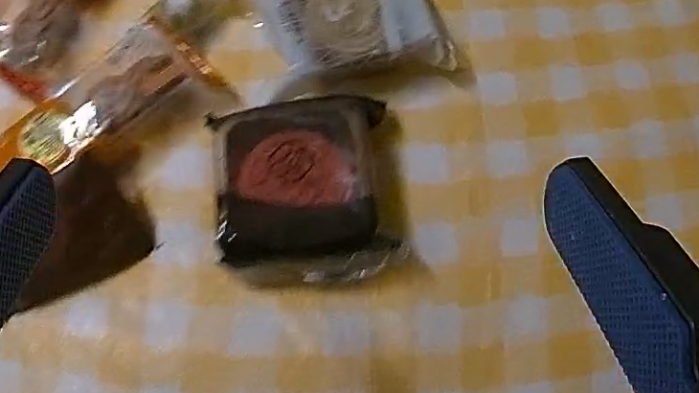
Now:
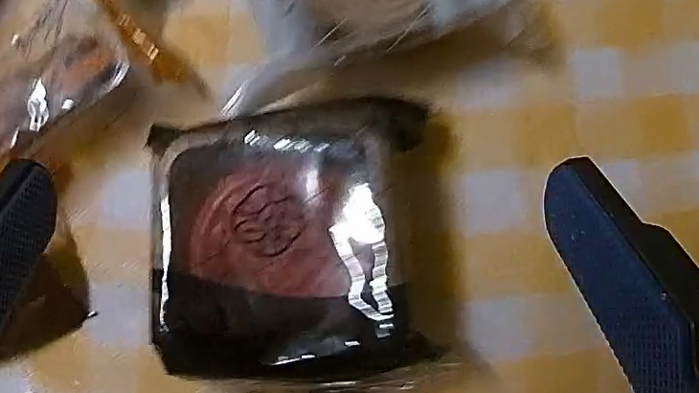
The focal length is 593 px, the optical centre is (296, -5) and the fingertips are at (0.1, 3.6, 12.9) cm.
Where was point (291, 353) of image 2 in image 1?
[307, 241]
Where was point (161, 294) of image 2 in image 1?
[222, 211]
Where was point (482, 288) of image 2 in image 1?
[422, 215]
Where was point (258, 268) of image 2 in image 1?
[285, 191]
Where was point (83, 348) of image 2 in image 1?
[151, 270]
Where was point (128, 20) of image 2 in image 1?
[186, 48]
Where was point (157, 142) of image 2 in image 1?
[214, 122]
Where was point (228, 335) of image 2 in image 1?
[265, 237]
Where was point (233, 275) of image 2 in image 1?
[270, 195]
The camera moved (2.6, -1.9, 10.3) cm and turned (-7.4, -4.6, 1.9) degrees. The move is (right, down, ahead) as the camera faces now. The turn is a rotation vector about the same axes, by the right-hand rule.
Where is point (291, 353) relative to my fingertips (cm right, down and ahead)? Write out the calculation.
Same point in image 1: (307, 241)
Lens distortion: too large to triangulate
Depth by eye ≈ 12.4 cm
Right of the camera ≈ -0.1 cm
Down from the camera ≈ 8.6 cm
Offset = (right, down, depth) - fingertips = (-0.1, 8.6, 12.4) - (0.1, 3.6, 12.9) = (-0.2, 5.0, -0.5) cm
Is that point where the fingertips would close? no
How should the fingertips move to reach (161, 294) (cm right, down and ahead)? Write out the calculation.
Same point in image 1: (222, 211)
Lens distortion: too large to triangulate
Depth by eye ≈ 13.6 cm
Right of the camera ≈ -3.5 cm
Down from the camera ≈ 7.7 cm
Offset = (right, down, depth) - fingertips = (-3.5, 7.7, 13.6) - (0.1, 3.6, 12.9) = (-3.6, 4.1, 0.7) cm
Is that point where the fingertips would close? no
